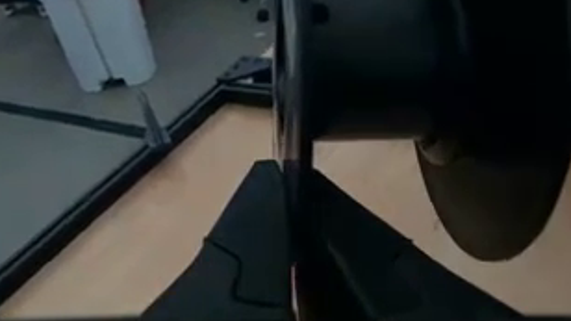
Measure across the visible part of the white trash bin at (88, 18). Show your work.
Actual size ≈ 37.6 cm
Edge pixels: (55, 26), (140, 7)
Apparent size = √((140 - 55)² + (26 - 7)²) = 87 px
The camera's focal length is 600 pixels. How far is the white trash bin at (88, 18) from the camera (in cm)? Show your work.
Depth = focal length × actual size / apparent size = 600 × 37.6 / 87 = 259.3 cm
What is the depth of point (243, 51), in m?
2.778
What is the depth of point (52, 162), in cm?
229.1
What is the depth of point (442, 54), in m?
0.121
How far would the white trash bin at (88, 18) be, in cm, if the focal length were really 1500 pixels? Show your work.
Depth = focal length × actual size / apparent size = 1500 × 37.6 / 87 = 648.3 cm
